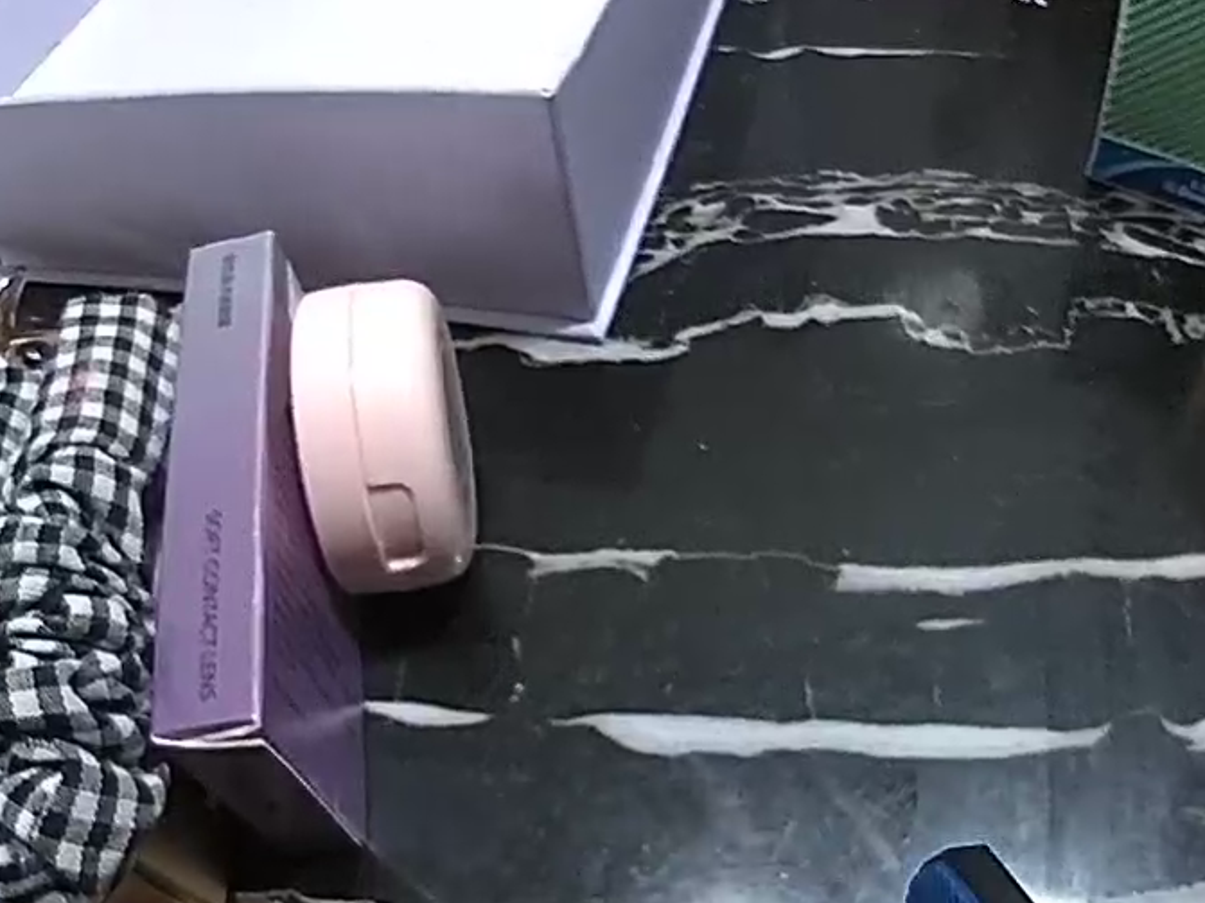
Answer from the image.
In reality, the pink case is 2.5 centimeters wide.
The length of the pink case is about 4.7 centimeters.
In this image, the depth of the purple carton is roughly 14.3 centimeters.
